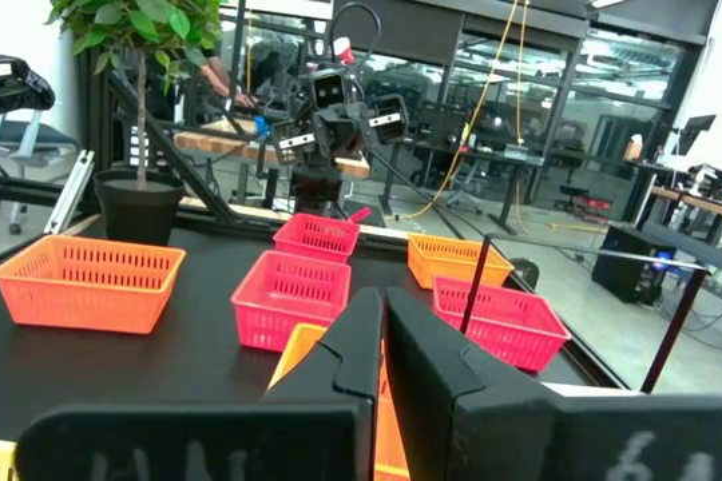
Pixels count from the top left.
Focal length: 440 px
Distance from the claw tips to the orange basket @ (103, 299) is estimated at 393 mm.
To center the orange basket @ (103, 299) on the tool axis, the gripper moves 248 mm to the left and 142 mm down.
